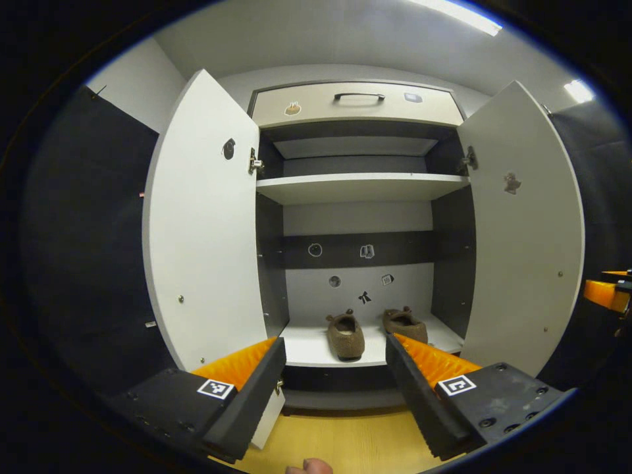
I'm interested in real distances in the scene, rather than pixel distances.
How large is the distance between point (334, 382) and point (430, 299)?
0.453 m

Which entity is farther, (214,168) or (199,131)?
(214,168)

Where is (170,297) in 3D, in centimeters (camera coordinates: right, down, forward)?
(-15.5, 7.1, 17.6)

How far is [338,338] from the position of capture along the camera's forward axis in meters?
0.422

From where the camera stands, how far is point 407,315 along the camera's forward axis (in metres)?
0.476

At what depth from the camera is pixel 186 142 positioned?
0.199m

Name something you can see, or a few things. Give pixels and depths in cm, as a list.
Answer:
- bottom shelf (313,345): 48.7 cm
- open cabinet (359,105): 39.7 cm

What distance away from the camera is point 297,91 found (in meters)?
0.412

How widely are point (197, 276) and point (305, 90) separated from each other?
521 mm

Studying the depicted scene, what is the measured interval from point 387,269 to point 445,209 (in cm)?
28.4

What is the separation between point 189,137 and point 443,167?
60.5cm

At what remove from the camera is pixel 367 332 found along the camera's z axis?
0.547 meters

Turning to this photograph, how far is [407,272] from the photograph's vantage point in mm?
640

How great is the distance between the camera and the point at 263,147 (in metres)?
0.474

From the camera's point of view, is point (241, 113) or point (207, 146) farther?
point (241, 113)

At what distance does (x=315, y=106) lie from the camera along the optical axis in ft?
1.346

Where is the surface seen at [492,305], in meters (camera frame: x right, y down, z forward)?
(0.337, 0.152, 0.277)
